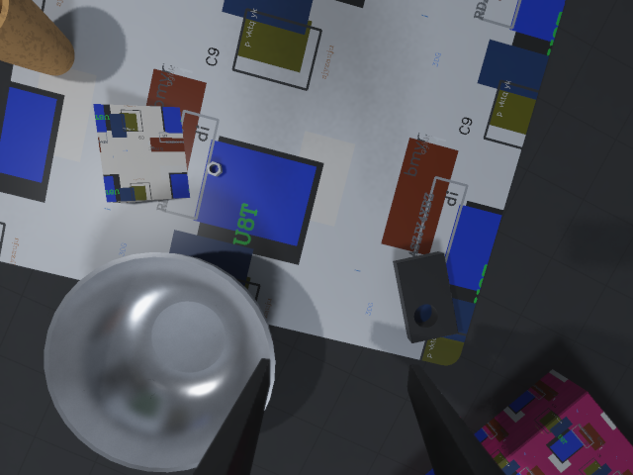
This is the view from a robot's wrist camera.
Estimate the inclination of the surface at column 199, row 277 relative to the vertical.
49 degrees
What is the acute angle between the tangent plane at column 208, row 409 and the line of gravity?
47 degrees
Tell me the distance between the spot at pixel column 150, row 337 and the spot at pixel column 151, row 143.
15.0 cm
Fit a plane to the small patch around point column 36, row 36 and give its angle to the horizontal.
81 degrees
